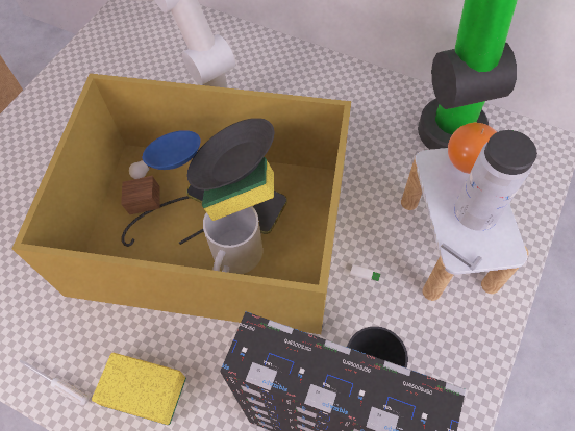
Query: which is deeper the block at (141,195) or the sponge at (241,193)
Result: the block
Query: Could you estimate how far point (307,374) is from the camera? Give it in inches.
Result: 18.3 inches
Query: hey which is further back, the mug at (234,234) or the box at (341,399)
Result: the mug
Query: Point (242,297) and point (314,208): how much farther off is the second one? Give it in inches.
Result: 7.5 inches
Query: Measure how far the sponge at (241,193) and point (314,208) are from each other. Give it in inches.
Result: 7.8 inches
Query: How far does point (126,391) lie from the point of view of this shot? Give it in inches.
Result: 28.3 inches
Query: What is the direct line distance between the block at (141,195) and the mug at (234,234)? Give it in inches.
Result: 6.4 inches
